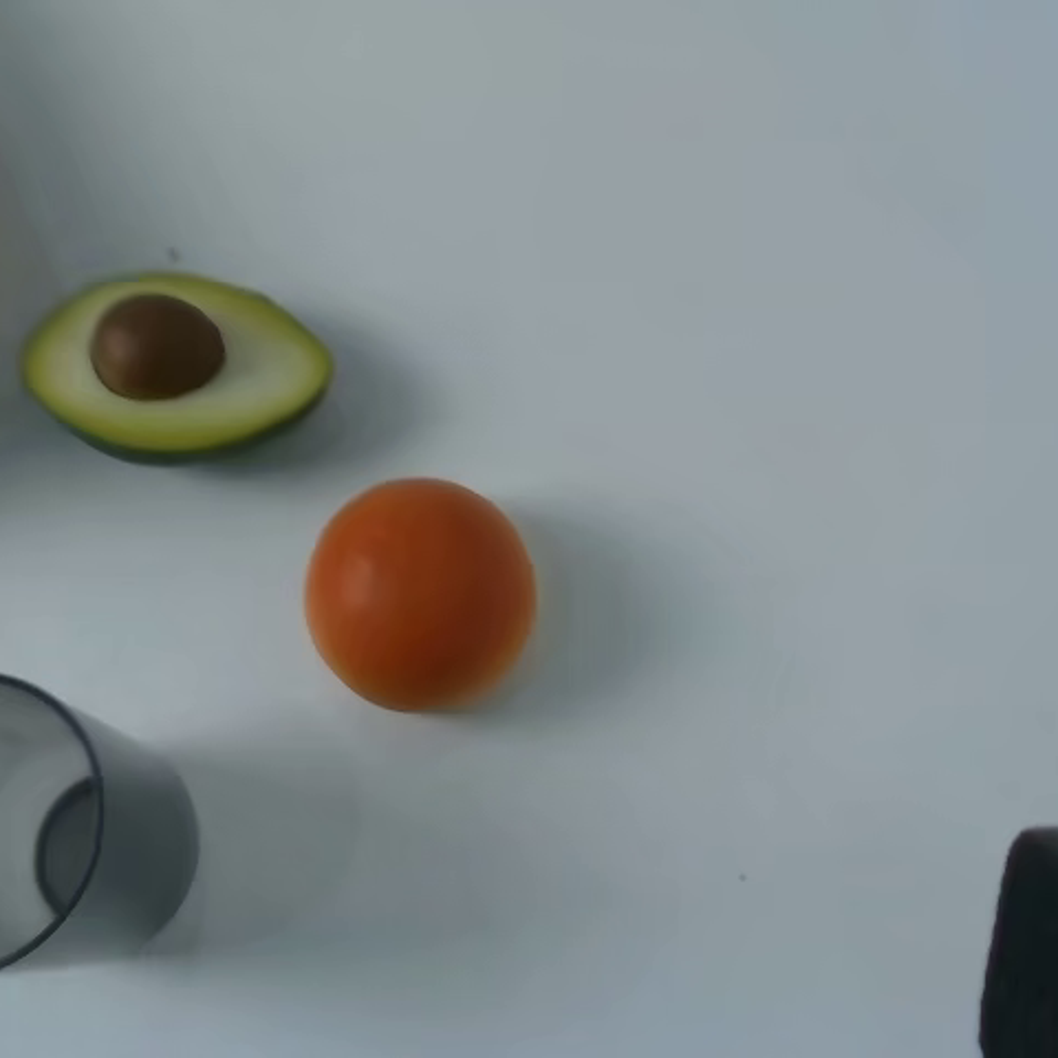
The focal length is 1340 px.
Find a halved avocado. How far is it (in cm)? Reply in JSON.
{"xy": [175, 369], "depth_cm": 40.0}
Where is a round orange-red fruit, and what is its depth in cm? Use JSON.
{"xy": [422, 594], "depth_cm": 36.0}
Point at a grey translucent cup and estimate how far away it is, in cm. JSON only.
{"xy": [1, 818], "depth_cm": 39.1}
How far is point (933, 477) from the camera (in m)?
0.408
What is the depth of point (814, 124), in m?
0.443
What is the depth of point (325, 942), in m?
0.389
